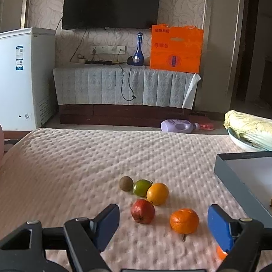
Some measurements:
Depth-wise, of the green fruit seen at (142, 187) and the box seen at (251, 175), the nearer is the green fruit.
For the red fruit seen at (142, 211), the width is 1.4 inches.
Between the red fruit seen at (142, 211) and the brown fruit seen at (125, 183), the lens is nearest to the red fruit.
